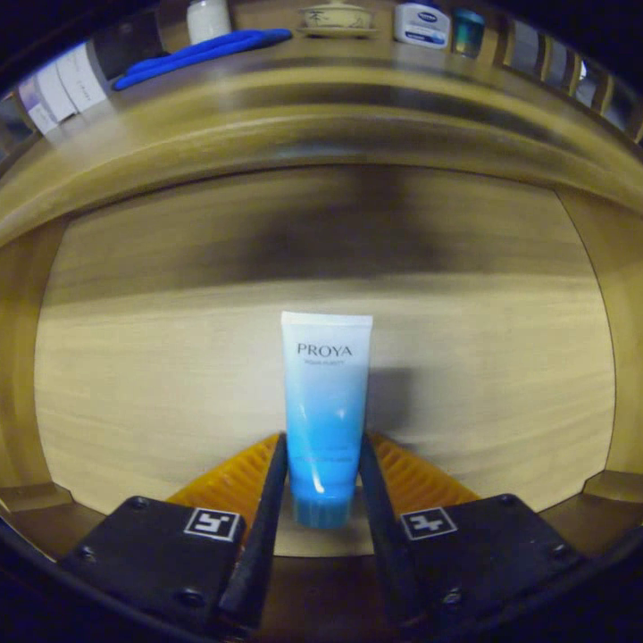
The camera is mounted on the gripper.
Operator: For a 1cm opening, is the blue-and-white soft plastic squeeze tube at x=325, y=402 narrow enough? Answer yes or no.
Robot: no
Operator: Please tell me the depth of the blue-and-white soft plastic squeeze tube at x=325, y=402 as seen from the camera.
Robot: The depth is 10.6cm.
